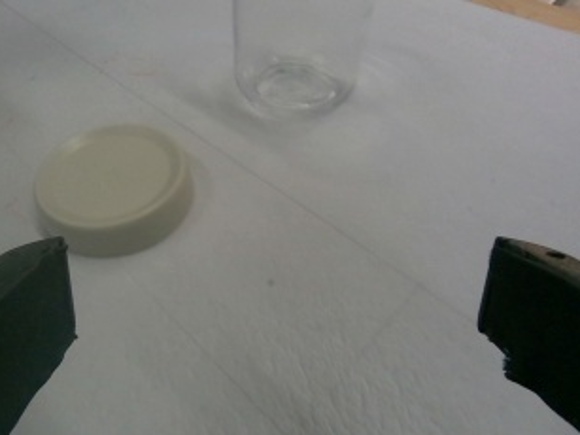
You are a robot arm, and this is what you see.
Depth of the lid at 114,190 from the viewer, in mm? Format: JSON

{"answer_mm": 211}

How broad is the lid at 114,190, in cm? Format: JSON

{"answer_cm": 8}

